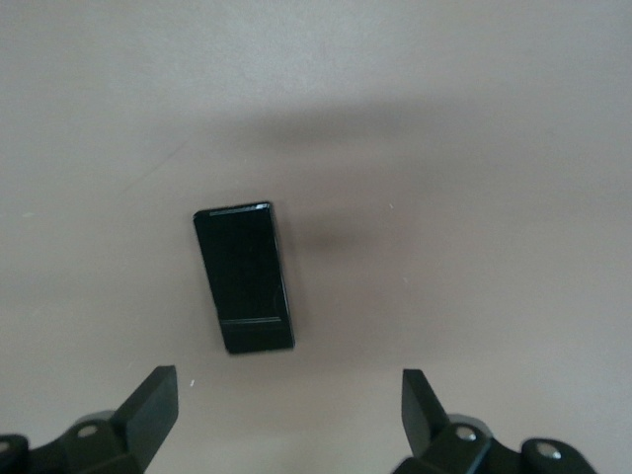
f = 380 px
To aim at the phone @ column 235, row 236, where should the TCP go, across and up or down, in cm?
6.3 centimeters to the left; 4.0 centimeters up.
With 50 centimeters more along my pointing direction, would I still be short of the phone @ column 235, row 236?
No.
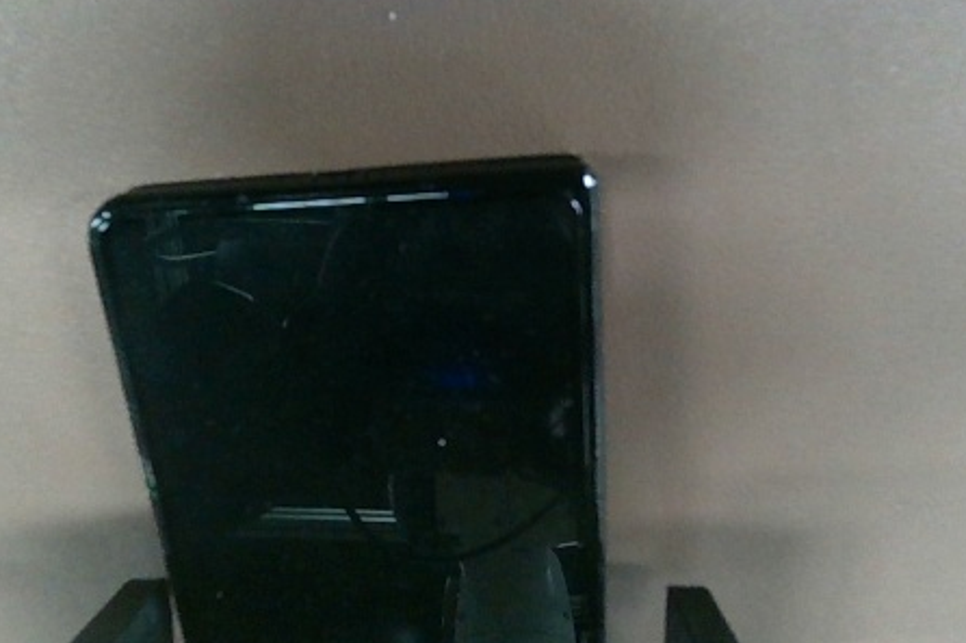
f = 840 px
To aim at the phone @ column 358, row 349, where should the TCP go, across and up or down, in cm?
0.7 centimeters to the left; 5.7 centimeters up.
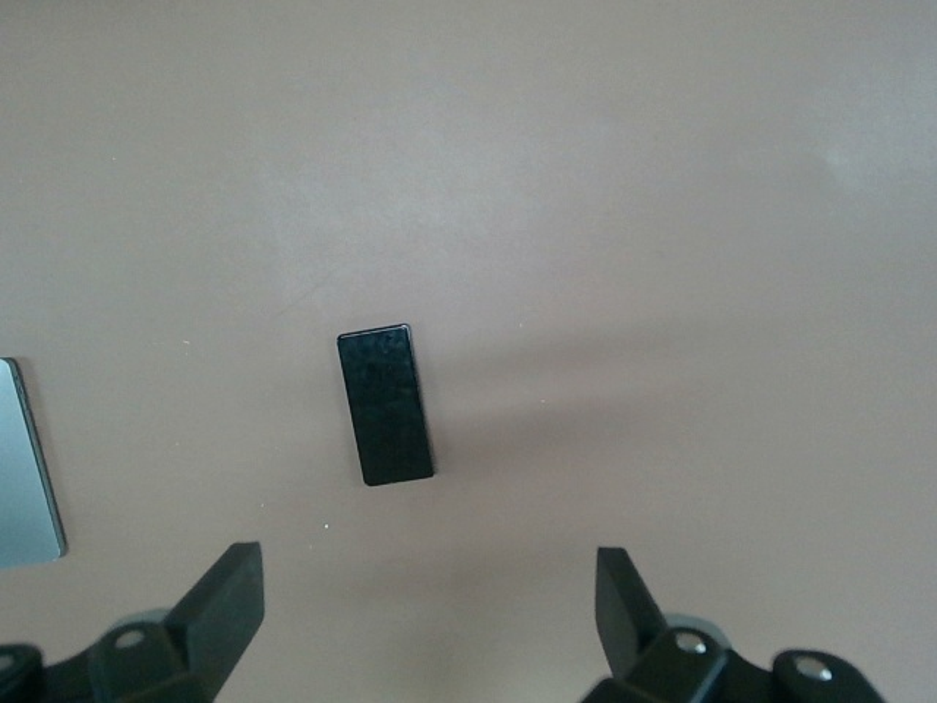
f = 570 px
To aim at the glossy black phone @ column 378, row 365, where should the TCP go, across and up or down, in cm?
7.8 centimeters to the left; 0.2 centimeters up.
